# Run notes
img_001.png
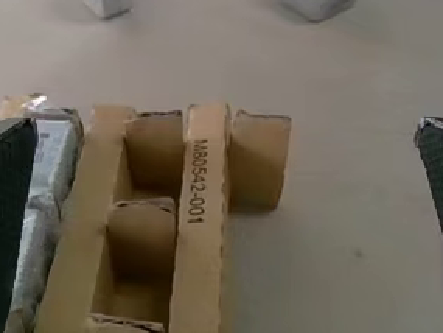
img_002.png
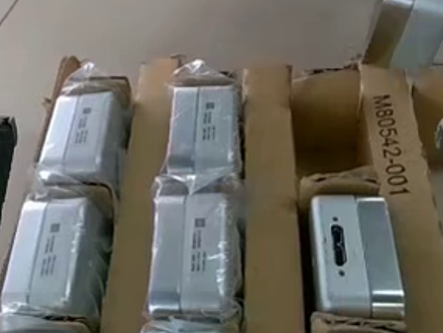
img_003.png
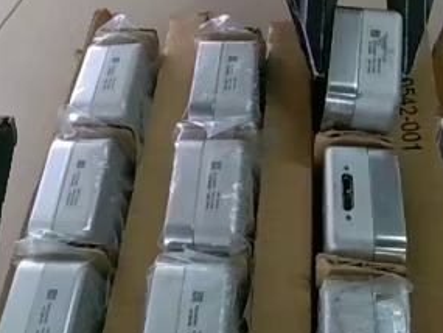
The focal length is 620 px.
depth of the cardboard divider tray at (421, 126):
22 cm
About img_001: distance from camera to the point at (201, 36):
37 cm
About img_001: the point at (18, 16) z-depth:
38 cm
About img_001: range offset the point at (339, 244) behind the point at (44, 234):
5 cm
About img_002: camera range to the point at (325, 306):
18 cm
